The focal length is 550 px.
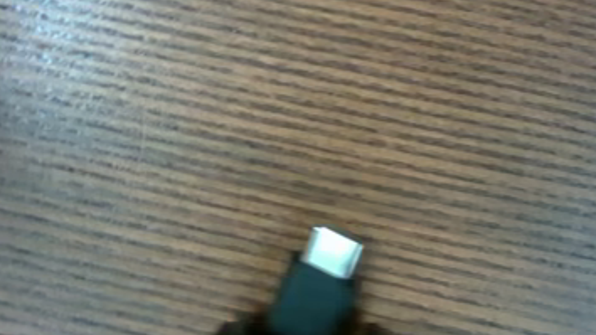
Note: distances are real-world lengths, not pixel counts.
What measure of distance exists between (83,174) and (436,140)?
6.1 cm

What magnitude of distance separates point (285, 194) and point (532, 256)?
0.147ft

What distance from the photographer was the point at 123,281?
97 mm

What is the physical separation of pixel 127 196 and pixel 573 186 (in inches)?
3.03

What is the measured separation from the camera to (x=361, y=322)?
0.322 feet

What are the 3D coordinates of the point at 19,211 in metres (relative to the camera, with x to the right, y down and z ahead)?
(-0.049, 0.008, 0.096)

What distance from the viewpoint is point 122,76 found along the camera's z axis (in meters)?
0.091

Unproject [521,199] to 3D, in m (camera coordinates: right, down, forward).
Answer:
(0.038, 0.005, 0.094)

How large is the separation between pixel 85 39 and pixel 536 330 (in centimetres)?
9.3

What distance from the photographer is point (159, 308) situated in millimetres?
98

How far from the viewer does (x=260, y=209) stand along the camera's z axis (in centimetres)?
9.5

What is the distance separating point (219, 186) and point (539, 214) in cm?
5.5

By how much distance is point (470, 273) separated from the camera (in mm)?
96

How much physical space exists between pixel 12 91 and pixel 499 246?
88 mm

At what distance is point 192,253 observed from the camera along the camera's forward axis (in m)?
0.096

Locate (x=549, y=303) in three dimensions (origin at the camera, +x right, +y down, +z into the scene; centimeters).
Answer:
(4.5, 2.4, 9.7)

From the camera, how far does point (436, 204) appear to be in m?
0.094

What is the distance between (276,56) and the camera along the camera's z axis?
90 mm
